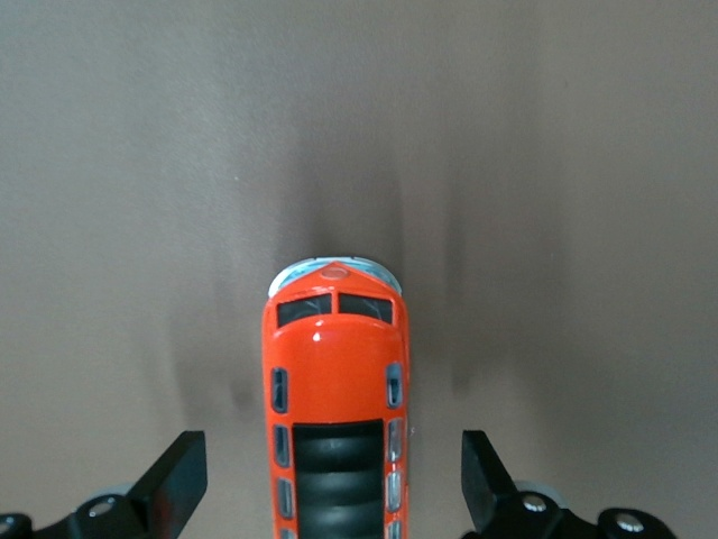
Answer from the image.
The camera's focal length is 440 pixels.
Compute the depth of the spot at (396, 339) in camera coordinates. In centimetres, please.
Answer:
13.3
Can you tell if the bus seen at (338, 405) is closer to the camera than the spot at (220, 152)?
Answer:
yes
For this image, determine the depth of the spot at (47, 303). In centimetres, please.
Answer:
16.8
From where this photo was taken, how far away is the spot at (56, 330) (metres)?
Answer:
0.170
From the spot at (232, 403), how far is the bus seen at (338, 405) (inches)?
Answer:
2.9
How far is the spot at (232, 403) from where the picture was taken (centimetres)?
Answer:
18.2
